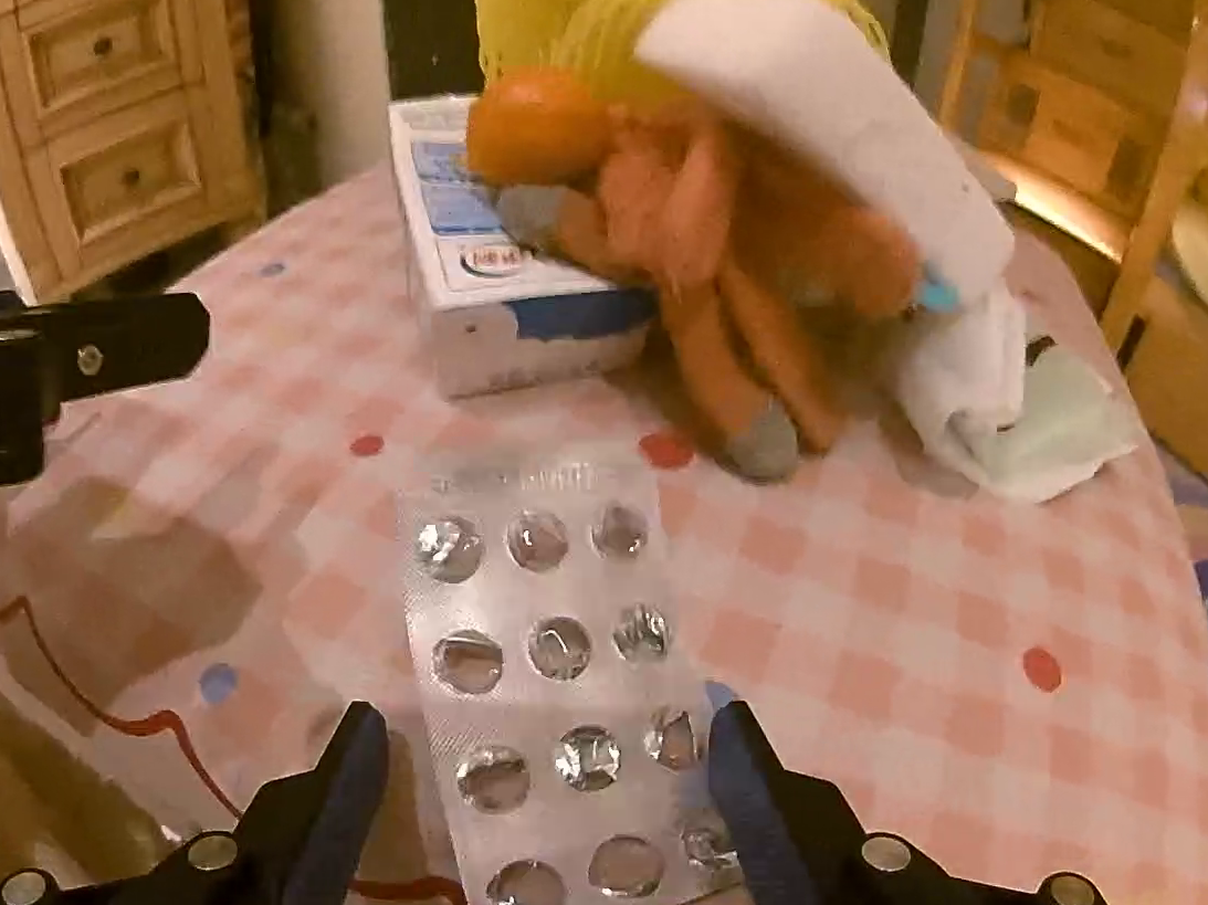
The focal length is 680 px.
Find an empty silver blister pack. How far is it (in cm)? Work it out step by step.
Location: (560, 684)
Edge pixels: (423, 714), (693, 661)
Apparent size = √((693 - 423)² + (714 - 661)²) = 275 px
Physical size ≈ 5.5 cm
Distance from the camera = focal length · physical size / apparent size = 680 · 5.5 / 275 = 13.6 cm
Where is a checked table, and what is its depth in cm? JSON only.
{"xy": [923, 618], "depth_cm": 14.6}
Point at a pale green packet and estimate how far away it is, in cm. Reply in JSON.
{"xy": [1046, 418], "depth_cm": 17.8}
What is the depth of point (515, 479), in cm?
14.0
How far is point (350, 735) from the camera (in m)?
0.105
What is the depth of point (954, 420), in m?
0.161
